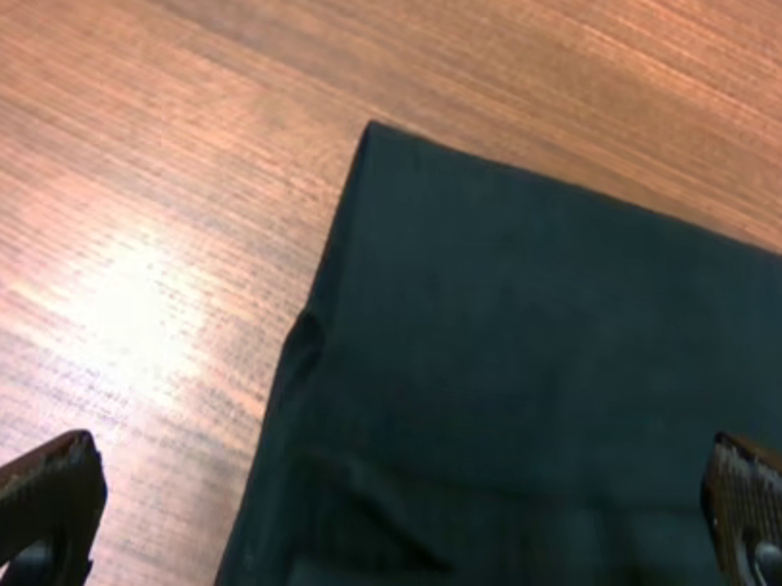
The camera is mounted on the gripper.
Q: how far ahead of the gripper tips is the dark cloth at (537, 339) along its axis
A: Around 96 mm forward.
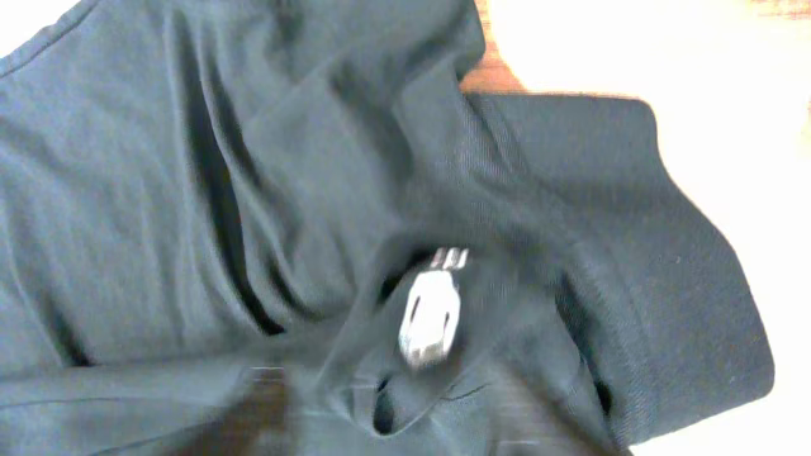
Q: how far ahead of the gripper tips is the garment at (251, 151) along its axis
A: Around 146 mm forward.
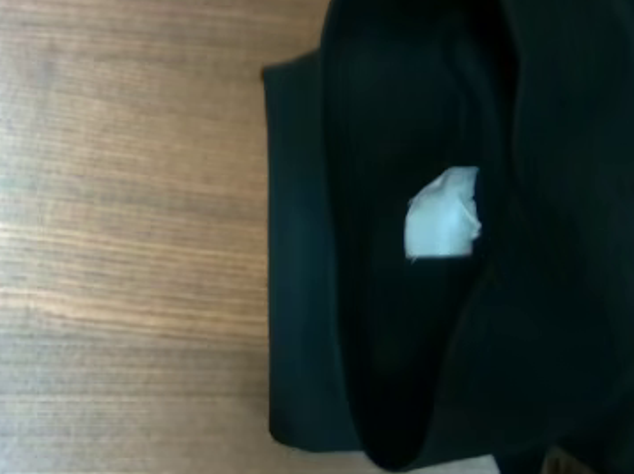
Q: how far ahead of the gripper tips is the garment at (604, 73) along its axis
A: Around 172 mm forward.
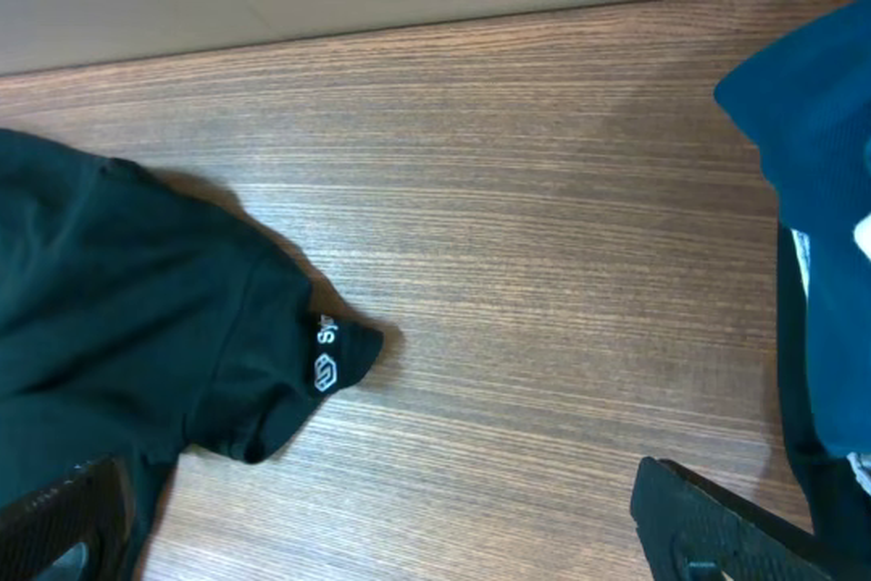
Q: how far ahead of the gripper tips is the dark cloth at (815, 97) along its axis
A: Around 111 mm forward.
